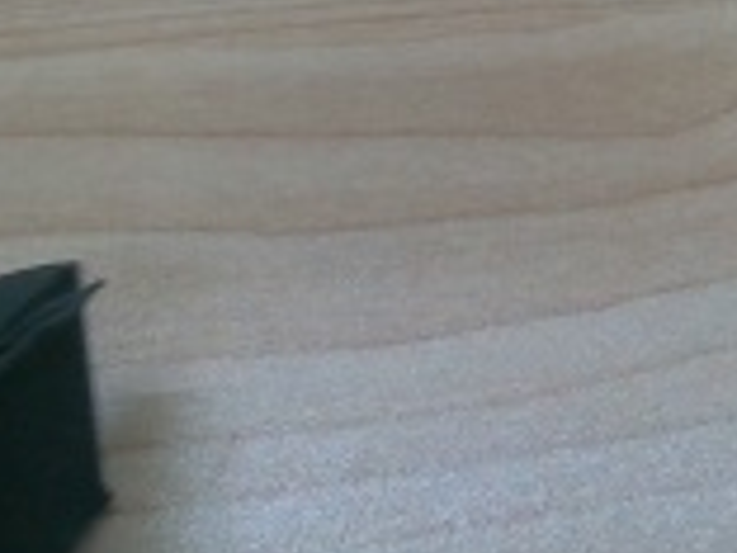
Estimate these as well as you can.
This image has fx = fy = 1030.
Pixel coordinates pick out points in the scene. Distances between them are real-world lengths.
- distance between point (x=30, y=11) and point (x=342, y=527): 3 in.
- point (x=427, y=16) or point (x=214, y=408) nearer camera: Point (x=214, y=408).
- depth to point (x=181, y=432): 4 in.
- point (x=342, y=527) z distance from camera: 4 in.
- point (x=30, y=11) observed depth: 5 in.
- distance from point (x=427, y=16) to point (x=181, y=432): 2 in.
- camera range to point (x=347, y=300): 4 in.
